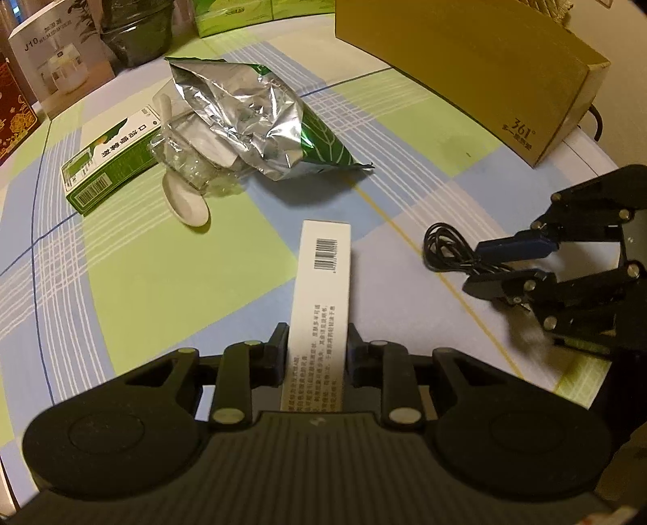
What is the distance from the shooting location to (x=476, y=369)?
7.5 centimetres

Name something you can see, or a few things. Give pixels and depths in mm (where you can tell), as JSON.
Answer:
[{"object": "green-and-white box", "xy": [109, 162], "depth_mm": 208}, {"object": "large cardboard box", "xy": [465, 69], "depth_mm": 238}, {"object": "white spoon", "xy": [186, 202], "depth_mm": 221}, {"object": "checked tablecloth", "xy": [142, 263], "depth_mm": 197}, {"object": "barcode", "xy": [326, 255], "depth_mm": 152}, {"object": "cable", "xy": [445, 250]}]

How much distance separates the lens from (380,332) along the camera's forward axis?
0.574 ft

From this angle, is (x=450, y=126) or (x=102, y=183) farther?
(x=450, y=126)

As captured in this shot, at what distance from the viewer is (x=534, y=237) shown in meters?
0.145

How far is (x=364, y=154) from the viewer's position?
24.4 centimetres

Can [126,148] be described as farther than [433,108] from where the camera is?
No

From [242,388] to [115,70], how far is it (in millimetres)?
538

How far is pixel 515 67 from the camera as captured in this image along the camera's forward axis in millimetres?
189

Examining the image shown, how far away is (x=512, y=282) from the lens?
14.9cm

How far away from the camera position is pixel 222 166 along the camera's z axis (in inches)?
8.14

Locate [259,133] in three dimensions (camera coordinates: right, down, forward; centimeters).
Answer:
(-4.0, -8.4, 19.0)

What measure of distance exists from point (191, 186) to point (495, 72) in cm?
29.4

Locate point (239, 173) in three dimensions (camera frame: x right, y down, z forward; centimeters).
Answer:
(-6.2, -6.6, 22.5)

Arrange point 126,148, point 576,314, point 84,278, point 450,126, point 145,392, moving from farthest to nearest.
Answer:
point 450,126 > point 126,148 > point 84,278 > point 576,314 > point 145,392

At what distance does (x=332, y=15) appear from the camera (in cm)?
41.7

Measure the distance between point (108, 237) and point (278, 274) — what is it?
152 millimetres

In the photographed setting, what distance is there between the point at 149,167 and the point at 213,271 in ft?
0.447
